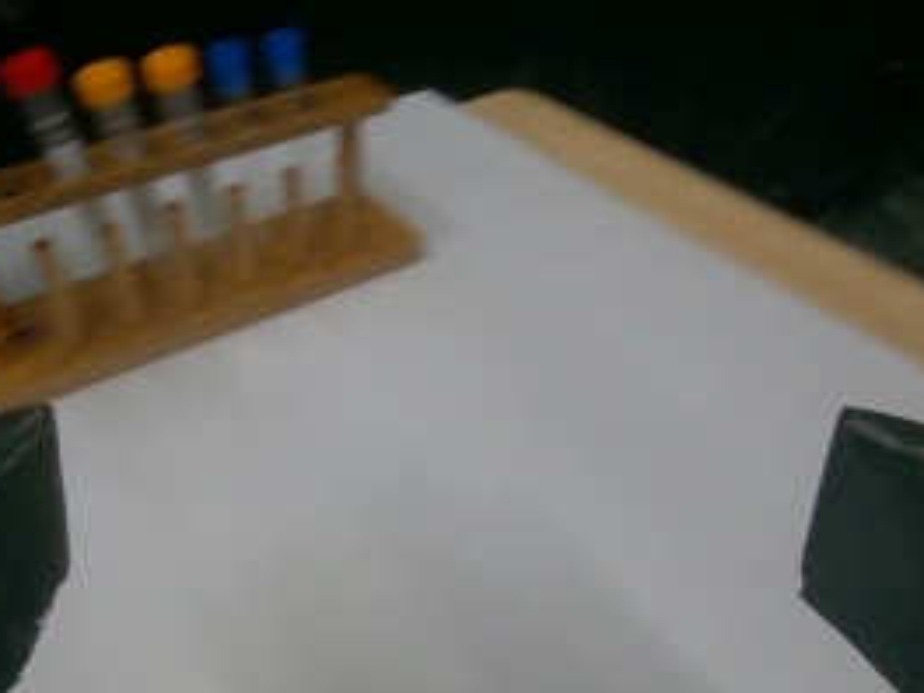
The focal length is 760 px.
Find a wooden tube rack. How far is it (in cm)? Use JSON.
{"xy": [54, 341], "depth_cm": 37.1}
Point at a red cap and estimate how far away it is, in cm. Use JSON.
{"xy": [29, 71], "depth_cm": 32.1}
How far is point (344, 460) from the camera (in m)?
0.331
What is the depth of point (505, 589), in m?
0.282
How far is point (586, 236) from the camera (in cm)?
45.0
